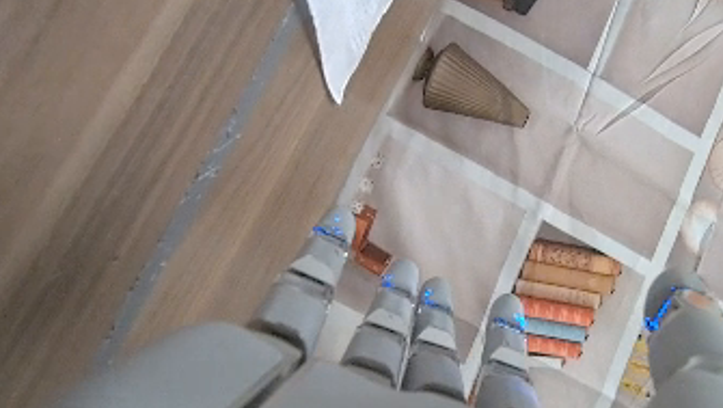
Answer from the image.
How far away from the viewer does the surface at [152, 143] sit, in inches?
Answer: Approx. 8.1 in
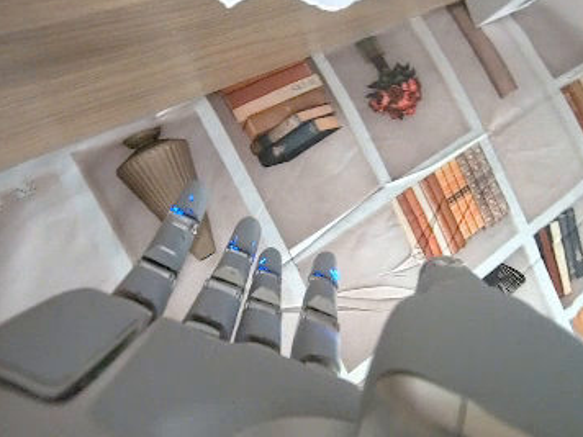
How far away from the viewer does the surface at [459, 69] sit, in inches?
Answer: Approx. 19.5 in
